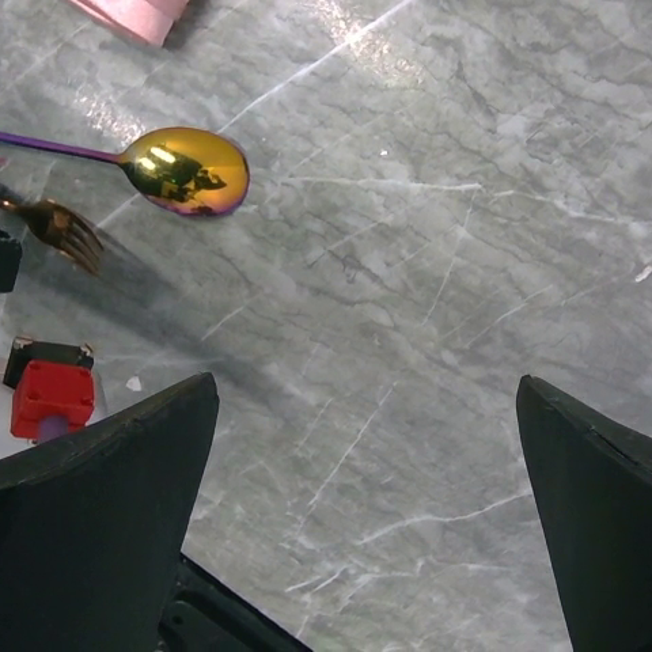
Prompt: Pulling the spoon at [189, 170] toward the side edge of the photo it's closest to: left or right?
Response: Left.

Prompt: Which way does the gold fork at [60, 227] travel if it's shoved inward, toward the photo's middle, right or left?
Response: Right.

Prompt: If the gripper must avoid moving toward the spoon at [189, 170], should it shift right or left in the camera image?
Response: Right.

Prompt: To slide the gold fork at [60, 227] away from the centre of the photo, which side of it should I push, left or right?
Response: Right.

